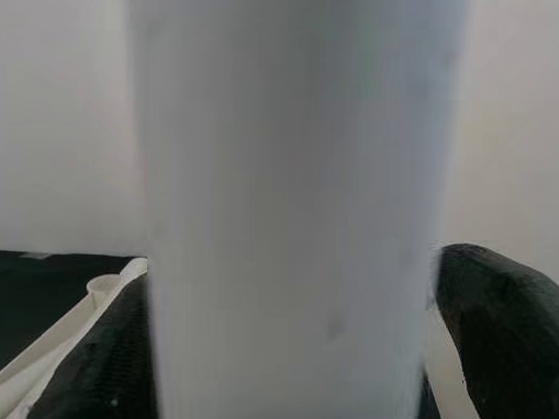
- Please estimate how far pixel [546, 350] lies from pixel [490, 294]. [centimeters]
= 1.4
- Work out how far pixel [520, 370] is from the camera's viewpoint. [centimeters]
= 6.3
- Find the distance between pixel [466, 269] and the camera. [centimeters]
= 8.2
